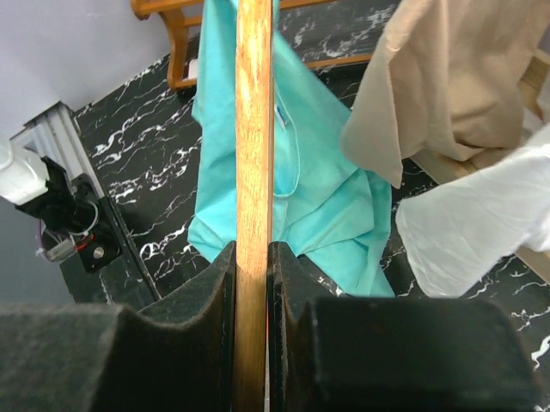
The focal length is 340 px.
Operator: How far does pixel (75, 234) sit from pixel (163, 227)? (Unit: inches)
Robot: Somewhere around 6.2 inches.
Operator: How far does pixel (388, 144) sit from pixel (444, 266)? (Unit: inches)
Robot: Somewhere around 4.6 inches.
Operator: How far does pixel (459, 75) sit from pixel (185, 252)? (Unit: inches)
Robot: Somewhere around 18.2 inches.
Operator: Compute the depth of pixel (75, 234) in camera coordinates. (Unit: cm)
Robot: Estimated at 58.4 centimetres.
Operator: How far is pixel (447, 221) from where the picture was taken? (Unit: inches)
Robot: Depth: 10.3 inches.
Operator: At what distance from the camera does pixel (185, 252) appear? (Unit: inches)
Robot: I'd estimate 21.8 inches.
